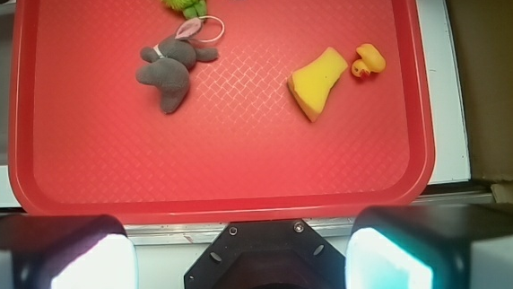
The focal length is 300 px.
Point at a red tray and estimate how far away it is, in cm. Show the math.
Location: (63, 169)
Endpoints: (11, 81), (423, 62)
Apparent span = sqrt((423 - 11)^2 + (81 - 62)^2) = 412 px
True span ≈ 41.1 cm
Distance from the camera = focal length * true span / apparent span = 300 * 41.1 / 412 = 29.9 cm
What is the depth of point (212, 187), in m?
0.285
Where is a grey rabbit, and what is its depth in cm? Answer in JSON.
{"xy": [169, 66], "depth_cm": 25.4}
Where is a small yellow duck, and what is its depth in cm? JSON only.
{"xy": [369, 61], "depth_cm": 27.1}
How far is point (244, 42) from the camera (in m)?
0.298
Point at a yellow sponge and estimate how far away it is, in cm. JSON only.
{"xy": [317, 82], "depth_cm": 27.0}
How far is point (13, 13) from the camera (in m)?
0.332
